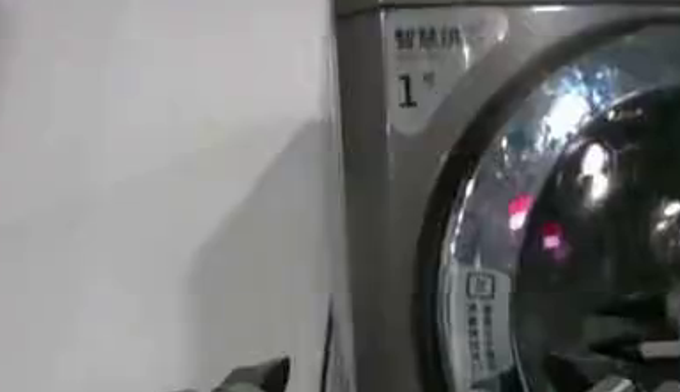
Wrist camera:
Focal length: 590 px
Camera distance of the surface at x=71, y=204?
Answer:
About 1.32 metres.
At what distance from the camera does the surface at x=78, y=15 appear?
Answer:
About 1.40 metres.
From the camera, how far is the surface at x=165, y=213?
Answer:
About 1.33 metres.
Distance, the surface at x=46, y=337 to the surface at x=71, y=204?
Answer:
About 0.29 metres.
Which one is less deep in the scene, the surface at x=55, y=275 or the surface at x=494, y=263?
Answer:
The surface at x=494, y=263.
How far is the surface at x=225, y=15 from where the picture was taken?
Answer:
About 1.42 metres.
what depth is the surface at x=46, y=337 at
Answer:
About 1.27 metres.
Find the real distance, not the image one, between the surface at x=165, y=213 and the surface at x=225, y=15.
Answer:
About 0.48 metres.
